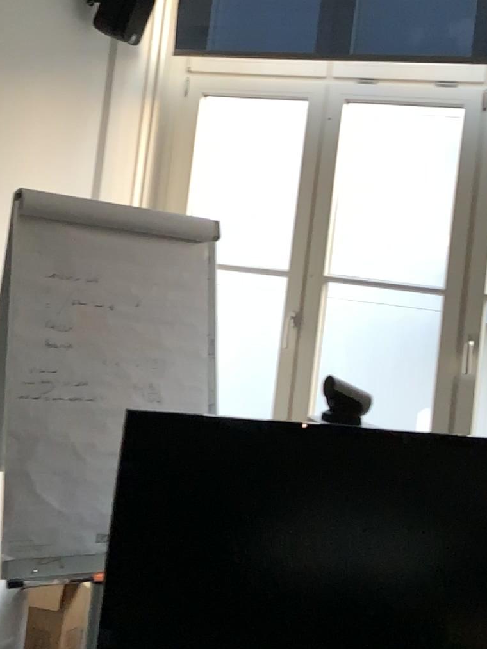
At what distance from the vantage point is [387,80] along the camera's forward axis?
13.1 ft

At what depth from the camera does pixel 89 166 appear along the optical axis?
12.1 ft

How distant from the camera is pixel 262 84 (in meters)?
4.16

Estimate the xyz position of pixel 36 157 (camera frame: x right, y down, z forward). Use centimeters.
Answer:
(-69, -56, 335)

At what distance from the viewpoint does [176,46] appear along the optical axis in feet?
13.7

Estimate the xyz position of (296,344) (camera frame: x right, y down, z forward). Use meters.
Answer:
(0.22, 0.08, 4.23)

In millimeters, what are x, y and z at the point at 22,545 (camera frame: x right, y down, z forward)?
(-630, 627, 2976)

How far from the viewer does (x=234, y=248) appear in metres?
4.39

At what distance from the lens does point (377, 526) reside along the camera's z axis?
2850mm

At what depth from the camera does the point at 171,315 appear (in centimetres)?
318

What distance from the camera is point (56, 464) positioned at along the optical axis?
9.62 ft

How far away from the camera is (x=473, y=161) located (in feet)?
12.7
